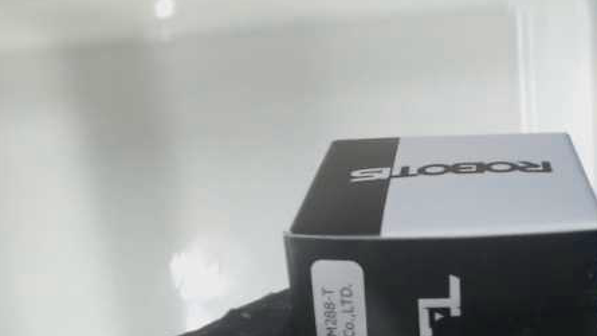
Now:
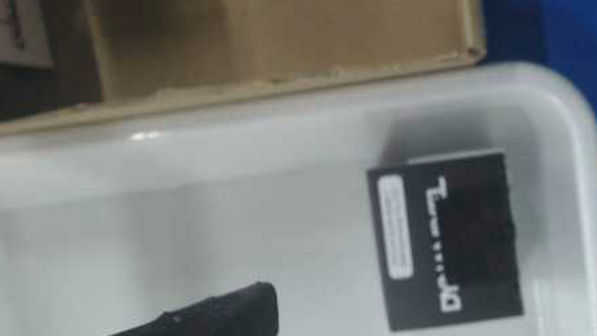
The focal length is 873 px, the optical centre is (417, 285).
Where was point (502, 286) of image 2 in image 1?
hidden
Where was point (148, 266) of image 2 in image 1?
[96, 132]
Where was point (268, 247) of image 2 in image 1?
[231, 118]
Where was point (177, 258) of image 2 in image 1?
[129, 124]
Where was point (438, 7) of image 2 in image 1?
out of view
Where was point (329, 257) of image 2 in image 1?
[299, 133]
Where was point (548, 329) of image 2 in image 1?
hidden
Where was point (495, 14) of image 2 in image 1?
out of view
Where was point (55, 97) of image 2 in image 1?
out of view
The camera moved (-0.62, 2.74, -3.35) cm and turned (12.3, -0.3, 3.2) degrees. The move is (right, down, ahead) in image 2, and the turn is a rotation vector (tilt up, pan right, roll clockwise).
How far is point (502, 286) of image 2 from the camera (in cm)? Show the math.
Match in image 1: hidden, so can't triangulate
Estimated depth ≈ 29.7 cm
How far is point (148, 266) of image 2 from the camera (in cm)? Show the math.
Match in image 1: (96, 132)
Lens distortion: small
Without the rotation = (96, 132) rotated by (-12.3, 0.3, -3.2) degrees = (102, 339)
Parallax in y = 339 - 266 = 73 px
Pixels from centre = 339 - 285 = 54 px
Depth = (focal length × move down - pixels from centre × move ahead) / parallax = (873 × 2.74 - 54 × (-3.35)) / 73 = (2392.02 - (-180.9)) / 73 = 2572.92 / 73 = 35.2 cm
